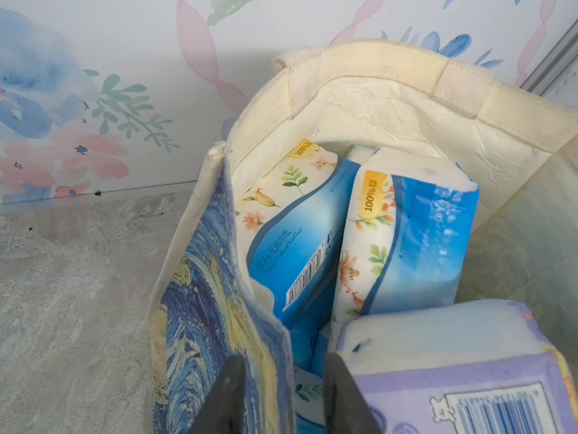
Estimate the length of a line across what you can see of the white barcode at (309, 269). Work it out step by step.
Real size ~ 4.1 cm
Edge pixels: (284, 307), (324, 249)
Size in the image = sqrt((324 - 284)**2 + (307 - 249)**2) = 70 px
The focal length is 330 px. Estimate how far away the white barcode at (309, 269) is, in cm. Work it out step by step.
Depth = focal length * real size / size in the image = 330 * 4.1 / 70 = 19.3 cm
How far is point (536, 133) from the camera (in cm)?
24.6
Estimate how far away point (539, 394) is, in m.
0.134
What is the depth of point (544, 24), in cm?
53.0
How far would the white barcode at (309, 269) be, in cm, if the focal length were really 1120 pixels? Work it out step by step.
Depth = focal length * real size / size in the image = 1120 * 4.1 / 70 = 65.6 cm
